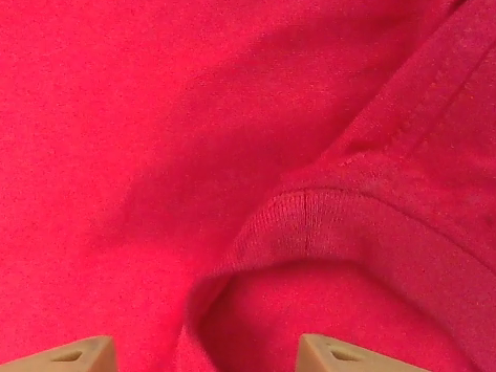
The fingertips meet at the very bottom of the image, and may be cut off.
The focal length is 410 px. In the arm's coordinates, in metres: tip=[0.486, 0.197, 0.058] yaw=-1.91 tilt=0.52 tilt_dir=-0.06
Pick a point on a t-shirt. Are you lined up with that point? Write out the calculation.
T-shirt: at (202, 161)
Where the gripper would land: (226, 316)
Offset right in the picture ~ -0.007 m
Offset up in the picture ~ 0.048 m
Picture right, in the arm's axes = (cos(yaw), sin(yaw)) = (cos(-1.91), sin(-1.91)) = (-0.333, -0.943)
Picture up, in the arm's axes = (-sin(yaw), cos(yaw)) = (0.943, -0.333)
Move = offset right * picture right + offset up * picture up = -0.007 * (-0.333, -0.943) + 0.048 * (0.943, -0.333) = (0.048, -0.009) m
Goal = tip + move = (0.486, 0.197) + (0.048, -0.009) = (0.534, 0.188) m
Distance to move = sqrt(0.048**2 + (-0.009)**2) = 0.049 m
Lined up (within 0.02 m)? 0.049 >= 0.02, so no
